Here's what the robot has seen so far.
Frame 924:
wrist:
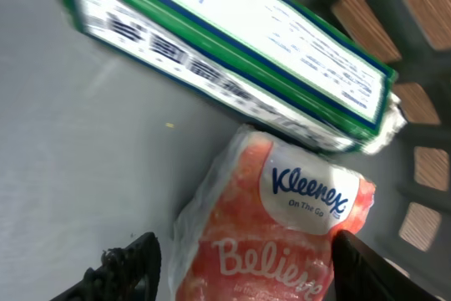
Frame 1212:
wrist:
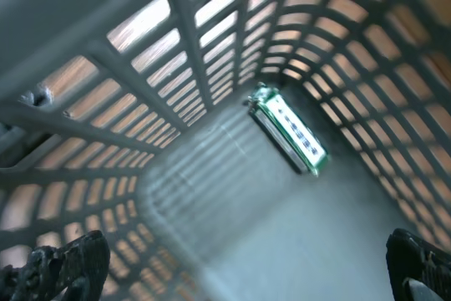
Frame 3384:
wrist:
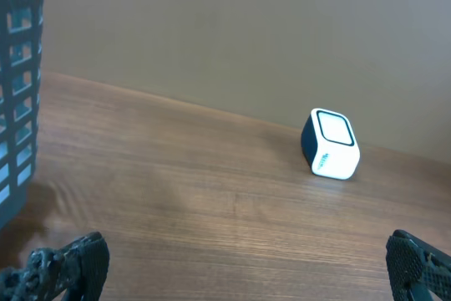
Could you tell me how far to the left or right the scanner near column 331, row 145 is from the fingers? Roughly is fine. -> right 15 centimetres
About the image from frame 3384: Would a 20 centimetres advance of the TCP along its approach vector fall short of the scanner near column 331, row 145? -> yes
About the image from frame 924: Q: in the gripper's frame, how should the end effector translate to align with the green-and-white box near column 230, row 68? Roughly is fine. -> left 0 centimetres and up 6 centimetres
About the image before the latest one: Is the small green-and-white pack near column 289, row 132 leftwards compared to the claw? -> no
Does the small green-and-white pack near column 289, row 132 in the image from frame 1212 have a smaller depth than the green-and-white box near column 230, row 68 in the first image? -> no
